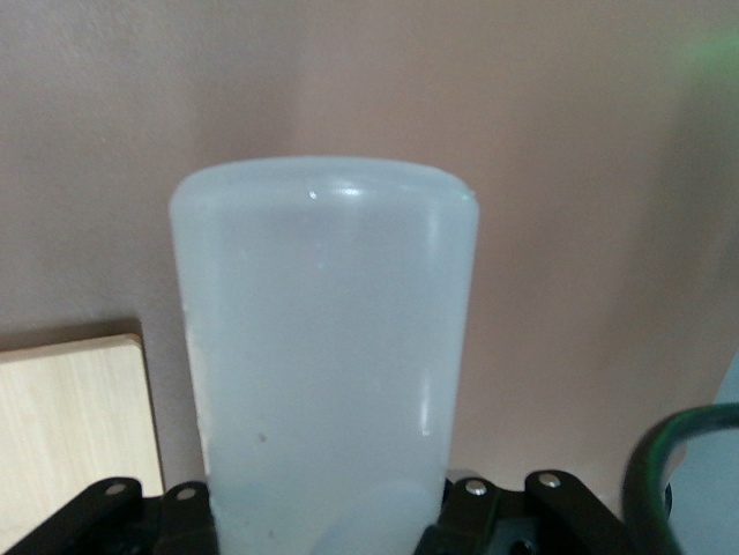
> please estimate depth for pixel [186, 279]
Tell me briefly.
Around 9.2 cm.
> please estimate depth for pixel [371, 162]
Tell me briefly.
Around 29.5 cm.
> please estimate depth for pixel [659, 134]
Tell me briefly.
Around 42.6 cm.
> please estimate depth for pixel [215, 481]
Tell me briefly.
Around 9.5 cm.
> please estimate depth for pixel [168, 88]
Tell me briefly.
Around 23.5 cm.
